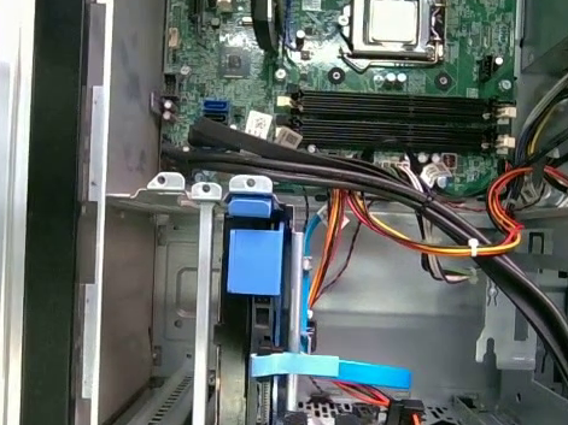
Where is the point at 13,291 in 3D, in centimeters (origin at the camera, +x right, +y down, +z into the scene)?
(-20.1, 5.9, 35.3)

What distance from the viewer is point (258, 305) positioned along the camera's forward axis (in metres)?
0.20

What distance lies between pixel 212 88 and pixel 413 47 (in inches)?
5.58

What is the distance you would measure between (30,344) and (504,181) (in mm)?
279

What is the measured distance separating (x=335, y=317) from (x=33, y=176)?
0.23 meters

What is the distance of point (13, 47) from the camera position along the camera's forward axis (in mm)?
362

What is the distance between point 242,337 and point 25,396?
0.274 ft

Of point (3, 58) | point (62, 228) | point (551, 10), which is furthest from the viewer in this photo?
point (3, 58)

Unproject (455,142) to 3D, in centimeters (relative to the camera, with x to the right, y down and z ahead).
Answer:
(11.8, -4.8, 32.8)

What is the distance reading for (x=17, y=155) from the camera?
358 millimetres

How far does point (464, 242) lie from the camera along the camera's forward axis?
0.847 ft

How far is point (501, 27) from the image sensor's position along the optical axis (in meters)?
0.34

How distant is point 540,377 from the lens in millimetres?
325

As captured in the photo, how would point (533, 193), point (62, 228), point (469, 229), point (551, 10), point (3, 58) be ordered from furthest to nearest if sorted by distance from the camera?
point (3, 58), point (533, 193), point (551, 10), point (469, 229), point (62, 228)

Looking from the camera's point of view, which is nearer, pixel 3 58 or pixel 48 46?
pixel 48 46

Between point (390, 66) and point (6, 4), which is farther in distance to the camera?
point (6, 4)

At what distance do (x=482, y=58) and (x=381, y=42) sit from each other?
0.236 feet

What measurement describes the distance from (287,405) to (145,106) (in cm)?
20.7

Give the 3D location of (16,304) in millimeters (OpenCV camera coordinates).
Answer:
(-199, 68, 352)

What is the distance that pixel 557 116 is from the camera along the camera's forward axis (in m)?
0.34

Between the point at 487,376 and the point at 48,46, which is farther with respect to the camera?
the point at 487,376

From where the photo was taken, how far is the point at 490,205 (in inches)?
11.62

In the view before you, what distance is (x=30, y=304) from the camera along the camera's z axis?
176 millimetres
